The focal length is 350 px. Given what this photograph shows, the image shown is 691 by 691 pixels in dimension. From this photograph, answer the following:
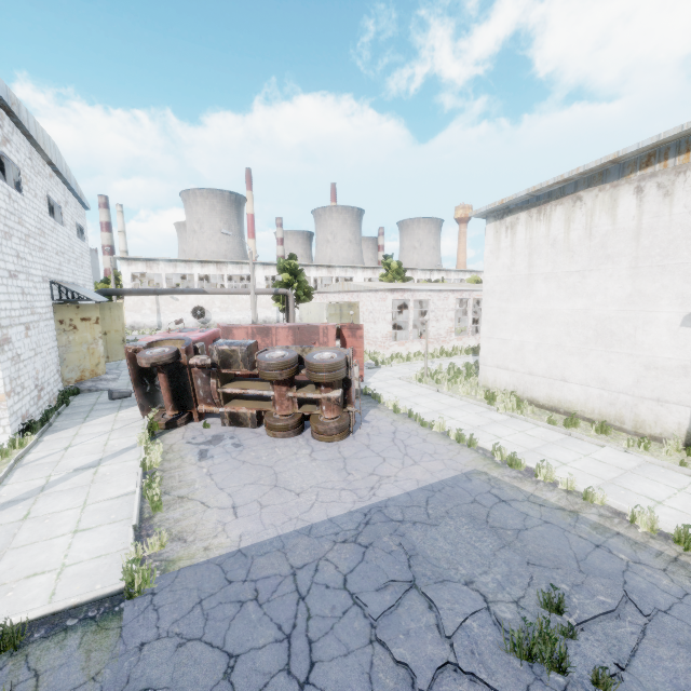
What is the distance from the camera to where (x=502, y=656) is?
4293 millimetres

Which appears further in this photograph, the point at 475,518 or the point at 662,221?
the point at 662,221

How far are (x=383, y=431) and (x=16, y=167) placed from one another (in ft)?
54.5

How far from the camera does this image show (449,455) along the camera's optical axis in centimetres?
980

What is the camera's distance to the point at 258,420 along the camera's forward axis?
39.6ft

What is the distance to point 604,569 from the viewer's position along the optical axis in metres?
5.67

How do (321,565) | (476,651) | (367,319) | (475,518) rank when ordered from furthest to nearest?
(367,319), (475,518), (321,565), (476,651)

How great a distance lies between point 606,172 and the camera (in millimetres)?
11148

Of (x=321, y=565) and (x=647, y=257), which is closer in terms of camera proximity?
(x=321, y=565)

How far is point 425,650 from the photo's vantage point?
14.2 feet

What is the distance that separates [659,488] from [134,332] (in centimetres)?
5241

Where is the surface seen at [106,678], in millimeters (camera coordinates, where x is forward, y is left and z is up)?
(4117, 2850, -3969)

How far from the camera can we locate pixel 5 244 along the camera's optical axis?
11.3 metres

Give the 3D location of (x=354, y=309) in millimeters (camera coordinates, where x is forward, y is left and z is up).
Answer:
(27953, -743, 2926)

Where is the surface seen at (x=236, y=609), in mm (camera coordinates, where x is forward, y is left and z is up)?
(5012, 1574, -3829)

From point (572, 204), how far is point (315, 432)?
11815mm

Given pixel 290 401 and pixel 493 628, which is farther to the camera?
pixel 290 401

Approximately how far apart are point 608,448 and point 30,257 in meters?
21.2

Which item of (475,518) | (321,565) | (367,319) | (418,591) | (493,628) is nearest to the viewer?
(493,628)

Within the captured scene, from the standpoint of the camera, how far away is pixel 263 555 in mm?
6059

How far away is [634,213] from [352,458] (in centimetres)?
1129

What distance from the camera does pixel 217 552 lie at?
6.15m

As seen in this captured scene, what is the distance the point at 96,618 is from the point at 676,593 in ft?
27.9
